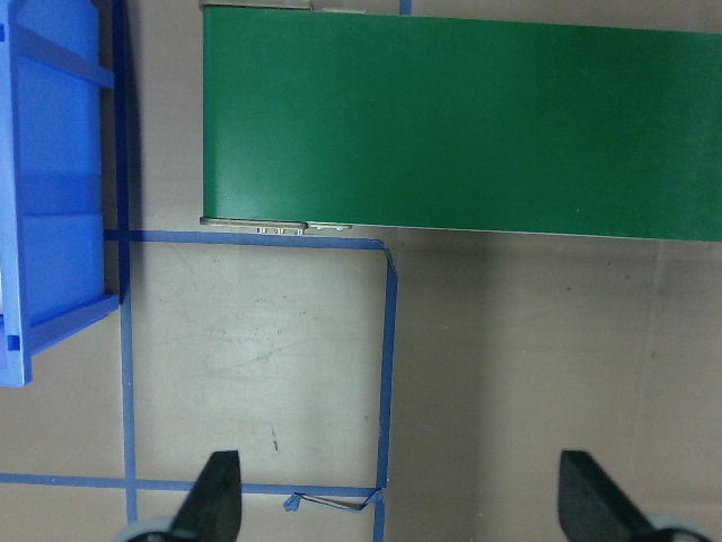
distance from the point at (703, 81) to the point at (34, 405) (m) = 0.626
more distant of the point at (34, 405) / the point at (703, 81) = point at (34, 405)
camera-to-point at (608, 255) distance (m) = 0.469
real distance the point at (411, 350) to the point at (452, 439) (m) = 0.096
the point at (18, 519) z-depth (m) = 0.507
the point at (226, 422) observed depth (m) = 0.492
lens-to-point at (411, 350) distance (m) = 0.482
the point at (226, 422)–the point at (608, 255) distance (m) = 0.383
